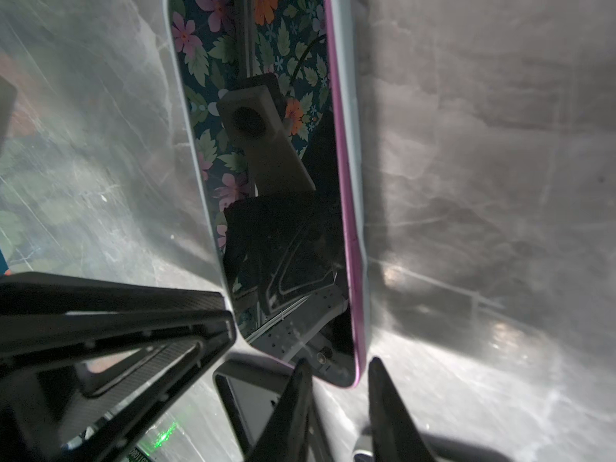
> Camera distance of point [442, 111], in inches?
2.8
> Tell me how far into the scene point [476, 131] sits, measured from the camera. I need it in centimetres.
6.8
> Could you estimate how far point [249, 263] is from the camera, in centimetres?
11.5
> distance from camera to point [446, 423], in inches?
4.1
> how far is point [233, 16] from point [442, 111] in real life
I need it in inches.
3.1
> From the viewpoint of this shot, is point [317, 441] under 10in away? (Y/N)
Y
